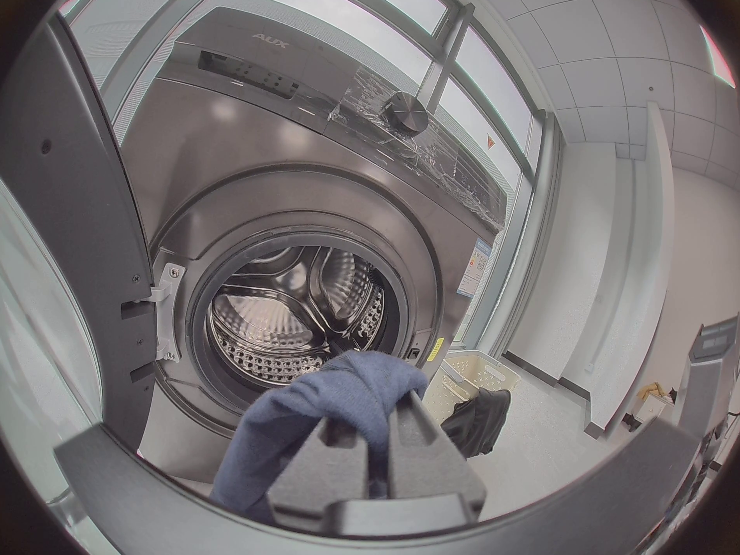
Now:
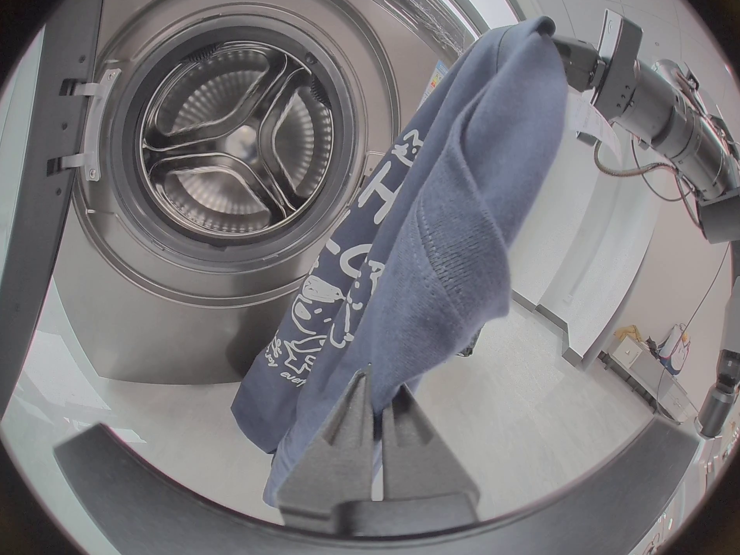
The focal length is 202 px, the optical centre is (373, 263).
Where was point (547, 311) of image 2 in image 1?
[569, 383]
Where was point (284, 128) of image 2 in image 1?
[328, 264]
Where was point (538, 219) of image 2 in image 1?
[554, 293]
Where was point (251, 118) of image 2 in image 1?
[300, 255]
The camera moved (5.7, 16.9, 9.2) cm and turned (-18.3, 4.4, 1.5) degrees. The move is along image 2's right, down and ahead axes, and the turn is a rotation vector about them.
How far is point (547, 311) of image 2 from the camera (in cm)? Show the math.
Match in image 1: (569, 383)
Lens distortion: too large to triangulate
Depth by eye ≈ 183.6 cm
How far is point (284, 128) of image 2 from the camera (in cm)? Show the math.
Match in image 1: (328, 264)
Lens distortion: too large to triangulate
Depth by eye ≈ 42.7 cm
